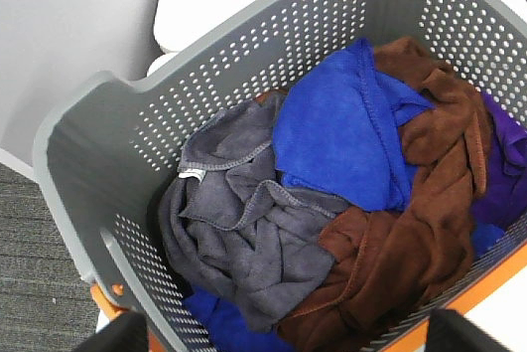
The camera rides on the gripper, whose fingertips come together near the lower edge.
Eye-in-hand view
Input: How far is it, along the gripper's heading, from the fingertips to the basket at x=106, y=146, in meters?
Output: 0.281 m
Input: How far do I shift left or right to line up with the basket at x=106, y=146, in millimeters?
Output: Left 136 mm
